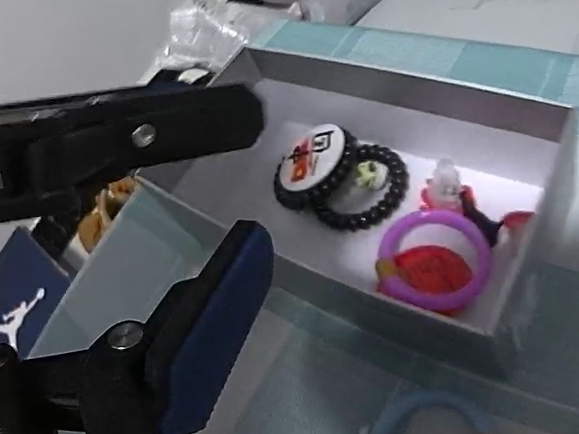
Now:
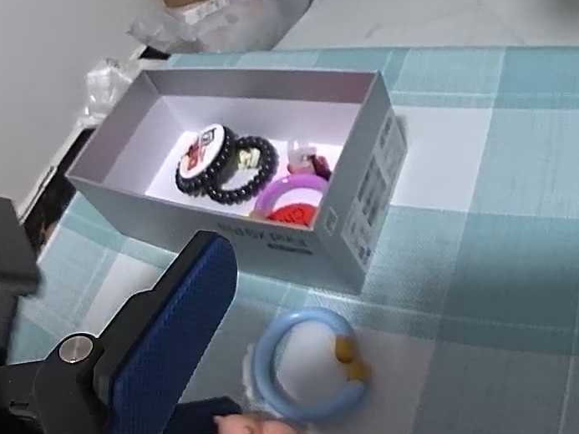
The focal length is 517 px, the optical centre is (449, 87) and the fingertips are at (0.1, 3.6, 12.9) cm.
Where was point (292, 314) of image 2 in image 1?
[421, 392]
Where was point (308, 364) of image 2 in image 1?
out of view
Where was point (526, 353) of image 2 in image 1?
out of view
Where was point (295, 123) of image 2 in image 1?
[437, 140]
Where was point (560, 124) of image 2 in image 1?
out of view
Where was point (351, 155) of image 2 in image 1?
[541, 221]
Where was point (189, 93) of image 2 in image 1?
[300, 82]
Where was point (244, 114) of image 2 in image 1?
[370, 118]
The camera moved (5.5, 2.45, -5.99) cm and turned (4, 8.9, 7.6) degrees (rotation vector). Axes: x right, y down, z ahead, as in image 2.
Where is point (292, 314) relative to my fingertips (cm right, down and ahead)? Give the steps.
Same point in image 1: (421, 392)
Lens distortion: too large to triangulate
Estimated depth ≈ 22.2 cm
Right of the camera ≈ -7.5 cm
Down from the camera ≈ 10.9 cm
Offset = (right, down, depth) − fingertips = (-7.5, 10.9, 22.2) − (0.1, 3.6, 12.9) = (-7.6, 7.3, 9.3) cm
Between the fingers? no
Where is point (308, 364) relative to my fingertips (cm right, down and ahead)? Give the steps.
Same point in image 1: out of view, so can't triangulate
Estimated depth ≈ 20.8 cm
Right of the camera ≈ -6.6 cm
Down from the camera ≈ 12.9 cm
Offset = (right, down, depth) − fingertips = (-6.6, 12.9, 20.8) − (0.1, 3.6, 12.9) = (-6.7, 9.3, 7.9) cm
Between the fingers? no
